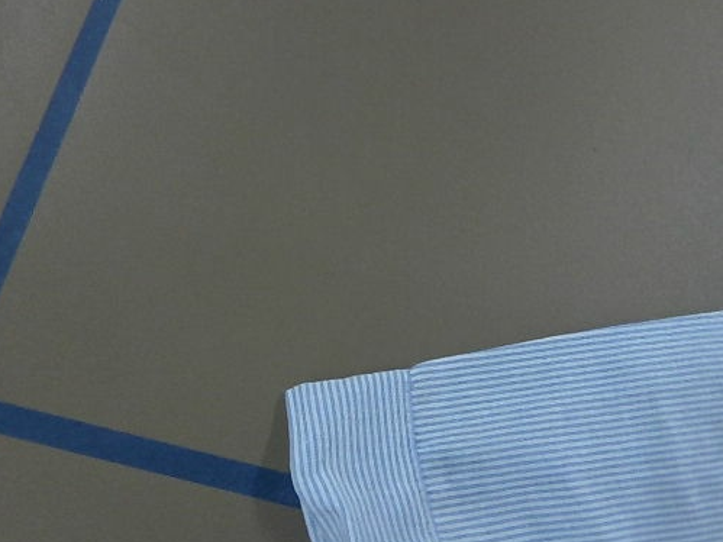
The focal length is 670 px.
The spot at pixel (470, 444) lies at roughly 0.23 m from the camera.
The distance between the lens and the spot at pixel (659, 490) is 0.23 m.
The distance between the lens and the spot at pixel (574, 29) is 0.29 m.
In camera coordinates, the spot at pixel (465, 251) has a depth of 0.26 m.
The Euclidean distance from the spot at pixel (470, 444) to the spot at pixel (389, 15) measures 0.18 m.
